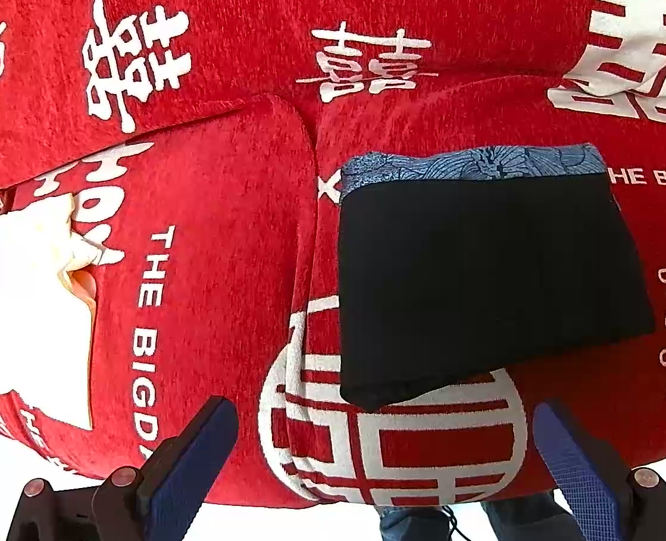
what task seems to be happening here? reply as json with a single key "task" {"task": "folding or handling cloth items"}
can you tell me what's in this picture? a robot-style gripper is over a red fabric surface with white symbols and lettering, where a folded dark cloth item lies and a pale cloth sits off to the left.
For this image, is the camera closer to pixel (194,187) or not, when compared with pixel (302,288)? No
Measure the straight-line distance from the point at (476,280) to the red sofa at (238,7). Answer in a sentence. Taking depth into account, the point at (476,280) and the red sofa at (238,7) are 0.424 metres apart.
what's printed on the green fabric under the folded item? the fabric is red, with white symbols and lettering
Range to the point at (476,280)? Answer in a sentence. The point at (476,280) has a depth from the camera of 0.261 metres.
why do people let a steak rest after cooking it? resting helps the meat hold on to its juices when you cut it.
